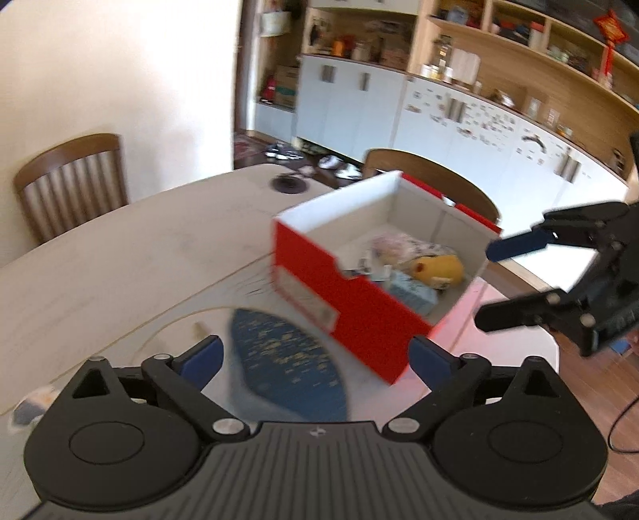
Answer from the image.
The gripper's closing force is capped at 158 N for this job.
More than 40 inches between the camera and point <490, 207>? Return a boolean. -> false
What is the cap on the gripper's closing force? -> The closing force is capped at 158 N.
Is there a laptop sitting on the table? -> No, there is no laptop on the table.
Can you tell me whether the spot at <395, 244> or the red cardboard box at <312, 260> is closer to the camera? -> red cardboard box
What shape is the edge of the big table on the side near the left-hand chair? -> It is curved, like part of a circle or oval.
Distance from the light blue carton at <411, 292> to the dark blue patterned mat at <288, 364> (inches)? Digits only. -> 7.0
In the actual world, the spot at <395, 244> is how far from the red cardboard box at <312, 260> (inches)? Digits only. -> 6.8
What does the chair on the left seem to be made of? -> Brown wood
